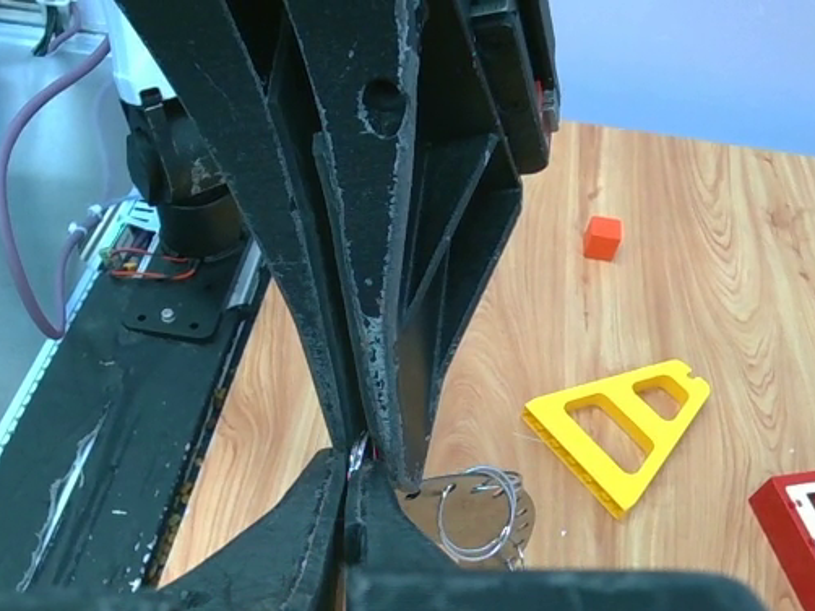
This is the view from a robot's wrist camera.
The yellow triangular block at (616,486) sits 13.3 inches from the gripper's fingertips.
